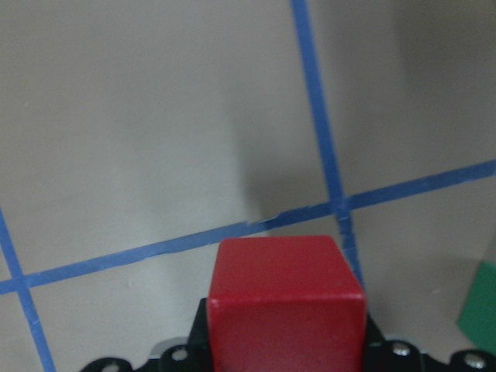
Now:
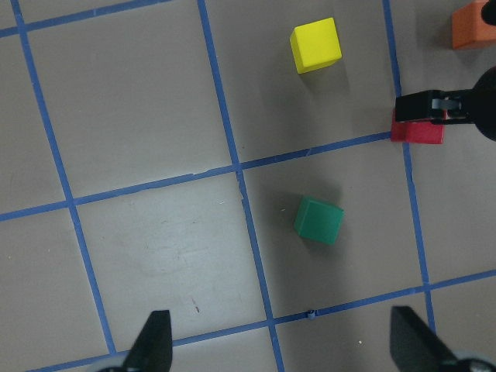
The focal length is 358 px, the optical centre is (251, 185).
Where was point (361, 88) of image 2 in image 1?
out of view
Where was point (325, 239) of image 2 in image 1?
out of view
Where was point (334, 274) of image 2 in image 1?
out of view
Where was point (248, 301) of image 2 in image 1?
out of view
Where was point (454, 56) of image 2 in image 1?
out of view
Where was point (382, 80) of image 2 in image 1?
out of view
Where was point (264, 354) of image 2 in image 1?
out of view
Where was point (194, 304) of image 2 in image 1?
out of view
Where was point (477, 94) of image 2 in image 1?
out of view
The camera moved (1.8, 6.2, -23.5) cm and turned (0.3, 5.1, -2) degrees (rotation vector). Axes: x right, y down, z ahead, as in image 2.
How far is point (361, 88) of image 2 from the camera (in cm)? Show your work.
Match in image 1: out of view, so can't triangulate
Depth: about 50.0 cm
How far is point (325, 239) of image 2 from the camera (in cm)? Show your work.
Match in image 1: out of view, so can't triangulate
Depth: about 47.9 cm
